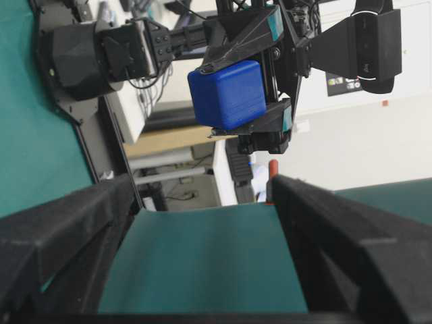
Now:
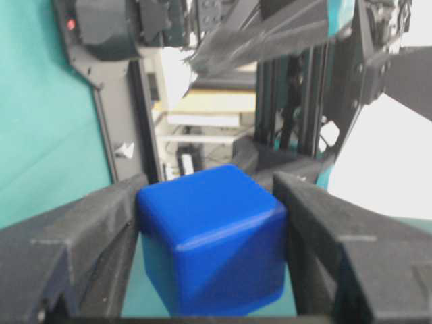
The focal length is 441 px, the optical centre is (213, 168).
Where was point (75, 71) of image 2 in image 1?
[59, 111]
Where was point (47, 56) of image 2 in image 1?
[36, 100]
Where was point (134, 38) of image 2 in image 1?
[106, 75]
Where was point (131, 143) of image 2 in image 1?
[111, 170]
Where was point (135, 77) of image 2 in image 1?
[104, 114]
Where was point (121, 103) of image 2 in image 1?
[96, 137]
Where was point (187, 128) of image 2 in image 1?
[143, 172]
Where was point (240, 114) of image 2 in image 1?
[192, 148]
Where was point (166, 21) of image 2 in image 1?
[128, 58]
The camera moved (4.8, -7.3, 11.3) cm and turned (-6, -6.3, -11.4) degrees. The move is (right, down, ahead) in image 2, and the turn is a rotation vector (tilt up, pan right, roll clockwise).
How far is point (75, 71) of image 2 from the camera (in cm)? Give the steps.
In image 1: (59, 111)
Lens distortion: small
Without the rotation = (59, 111) rotated by (6, 6.3, 11.4) degrees = (127, 41)
Parallax in x = 127 - 75 = 52 px
Pixels from centre = 127 - 213 = -86 px
Depth = (focal length * move right - pixels from centre * move ahead) / parallax = (441 * 4.8 - (-86) * 11.3) / 52 = (2116.8 - (-971.8)) / 52 = 3088.6 / 52 = 59.4 cm
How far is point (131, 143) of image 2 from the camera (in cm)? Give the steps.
In image 1: (111, 170)
Lens distortion: small
Without the rotation = (111, 170) rotated by (6, 6.3, 11.4) degrees = (166, 109)
Parallax in x = 166 - 131 = 35 px
Pixels from centre = 166 - 213 = -47 px
Depth = (focal length * move right - pixels from centre * move ahead) / parallax = (441 * 4.8 - (-47) * 11.3) / 35 = (2116.8 - (-531.1)) / 35 = 2647.9 / 35 = 75.7 cm
